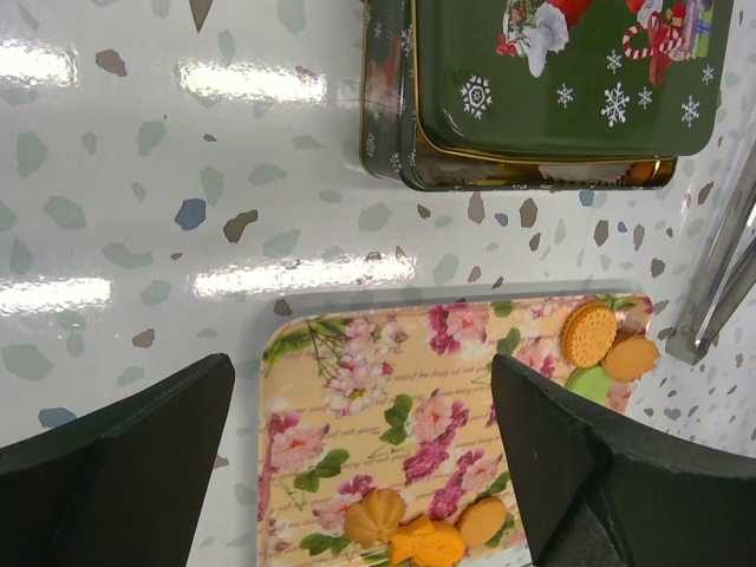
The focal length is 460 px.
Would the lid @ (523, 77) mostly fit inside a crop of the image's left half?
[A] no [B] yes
A

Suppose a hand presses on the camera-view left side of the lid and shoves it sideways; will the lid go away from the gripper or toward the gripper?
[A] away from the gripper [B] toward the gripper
A

